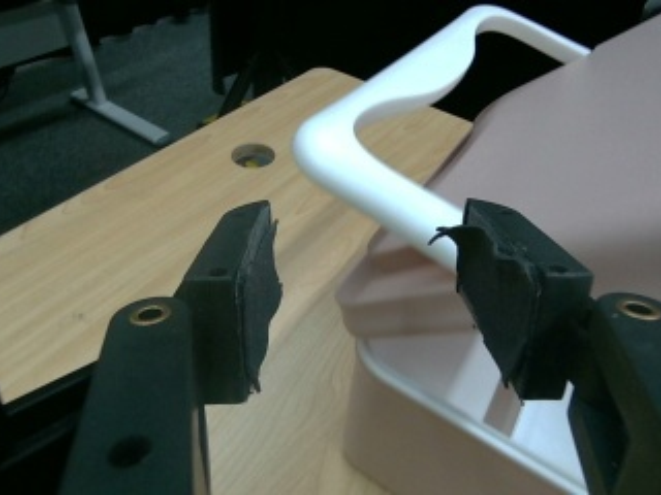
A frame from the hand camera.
Query: Quick sanity check: the spot at pixel (195, 234) more than 500mm out from the camera?
A: Yes B: No
Result: B
Query: Is the distance from the camera to the spot at pixel (191, 209) greater than the distance to the spot at pixel (511, 456)?
A: No B: Yes
Result: B
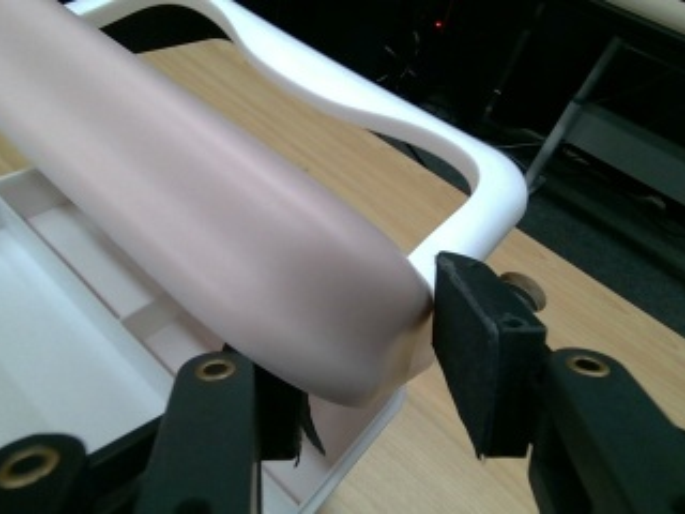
Query: Quick sanity check: the spot at pixel (683, 118) more than 1000mm out from the camera?
A: No B: Yes
Result: B
Query: Is the distance from the camera to the spot at pixel (245, 288) greater than the distance to the spot at pixel (11, 367)?
A: No B: Yes
Result: A
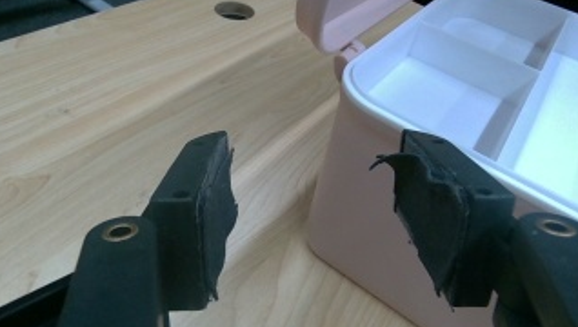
Query: Quick sanity check: the spot at pixel (113, 160) more than 200mm out from the camera?
A: No B: Yes
Result: B
Query: Is the distance from the camera to the spot at pixel (95, 193) greater than the distance to the spot at pixel (139, 60)?
A: No B: Yes
Result: A
